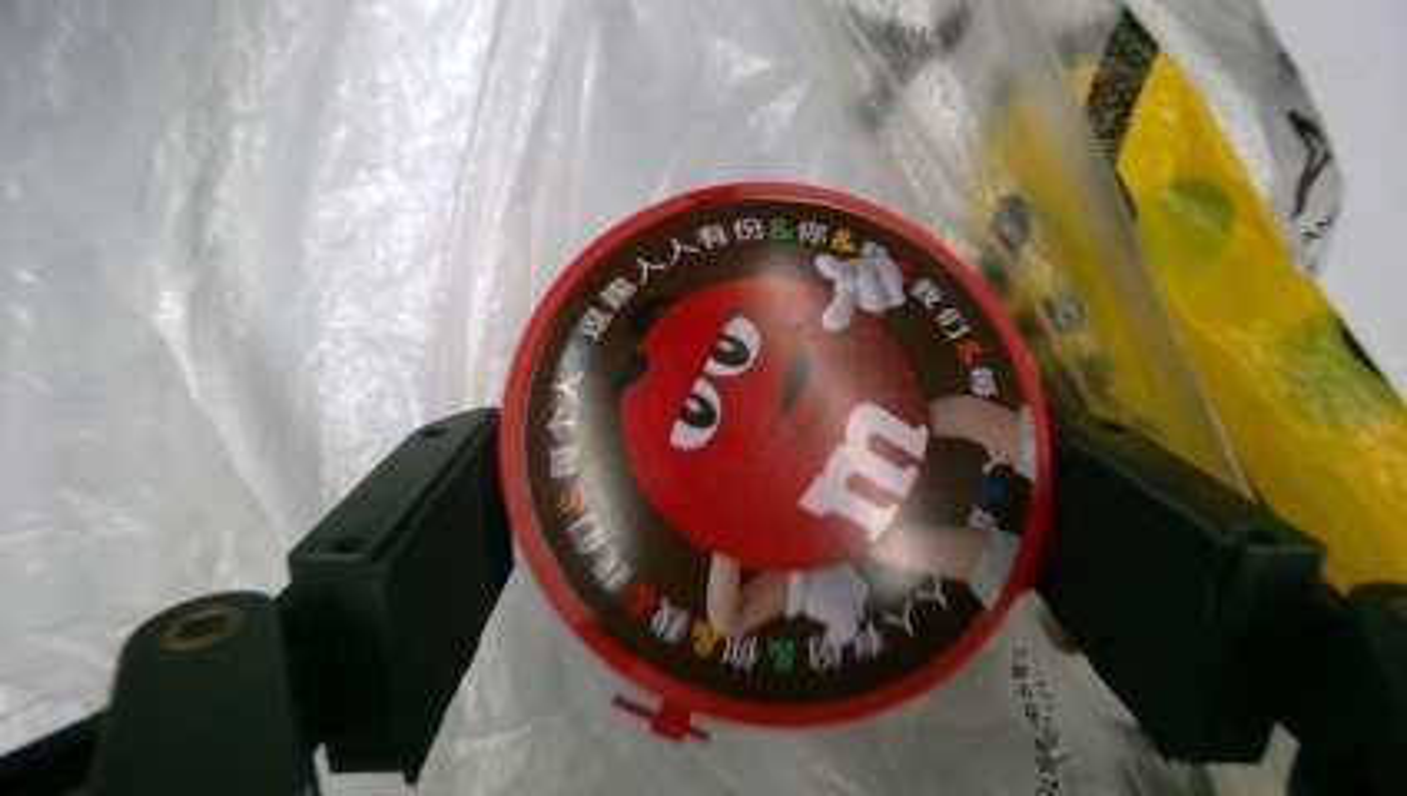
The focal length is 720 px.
Checking: how far is the round red candy tin located at [774, 452] from my camera right now (centimeters)? Roughly is fine.
7

Please report the distance between the lens and the yellow printed packet located at [1236, 313]. Use centimeters. Roughly is fine.
9

From this photo, how wide is the round red candy tin located at [774, 452] (centimeters)? Roughly is fine.
5

